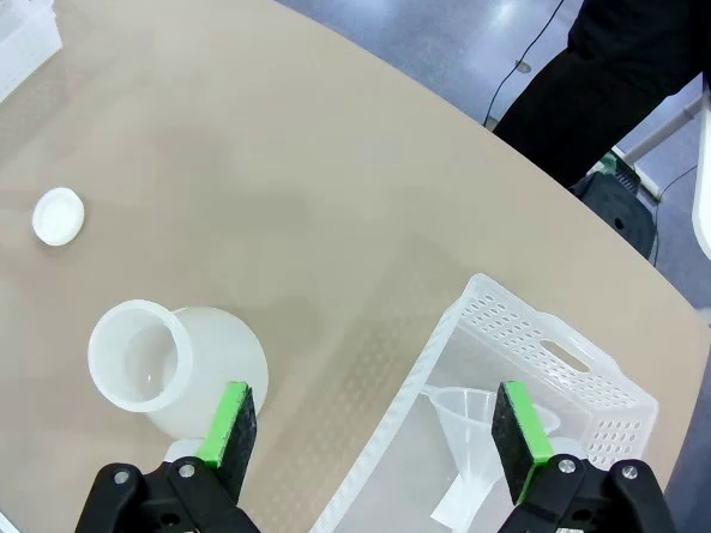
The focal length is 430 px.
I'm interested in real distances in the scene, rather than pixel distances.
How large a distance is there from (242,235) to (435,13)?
1.733 m

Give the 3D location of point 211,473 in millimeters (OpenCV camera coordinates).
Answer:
(-34, 49, 90)

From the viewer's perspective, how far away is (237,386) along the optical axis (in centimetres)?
12.6

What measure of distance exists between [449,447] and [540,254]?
202mm

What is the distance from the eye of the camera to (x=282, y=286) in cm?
35.0

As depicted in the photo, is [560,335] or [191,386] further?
[560,335]

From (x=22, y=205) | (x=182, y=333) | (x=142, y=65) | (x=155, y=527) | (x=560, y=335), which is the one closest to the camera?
(x=155, y=527)

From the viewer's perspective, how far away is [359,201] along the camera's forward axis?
1.249 feet

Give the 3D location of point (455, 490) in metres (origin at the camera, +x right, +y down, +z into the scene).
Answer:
(0.082, 0.188, 0.322)

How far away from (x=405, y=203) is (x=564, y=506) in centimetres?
33.1

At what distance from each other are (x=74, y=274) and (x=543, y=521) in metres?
0.381

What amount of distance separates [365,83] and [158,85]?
0.214m

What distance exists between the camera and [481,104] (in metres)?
1.528

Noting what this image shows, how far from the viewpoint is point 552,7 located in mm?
1807

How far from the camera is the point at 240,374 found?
304mm

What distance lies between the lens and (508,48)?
1651 mm

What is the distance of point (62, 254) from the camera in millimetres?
325

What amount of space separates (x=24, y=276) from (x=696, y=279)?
201.5cm

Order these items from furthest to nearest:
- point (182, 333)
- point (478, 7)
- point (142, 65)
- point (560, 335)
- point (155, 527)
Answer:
point (478, 7), point (142, 65), point (560, 335), point (182, 333), point (155, 527)

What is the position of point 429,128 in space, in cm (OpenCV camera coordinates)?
(7.4, -13.9, 41.5)

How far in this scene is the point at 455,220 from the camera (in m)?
0.390

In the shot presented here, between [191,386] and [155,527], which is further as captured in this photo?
[191,386]

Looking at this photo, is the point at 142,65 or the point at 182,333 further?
the point at 142,65
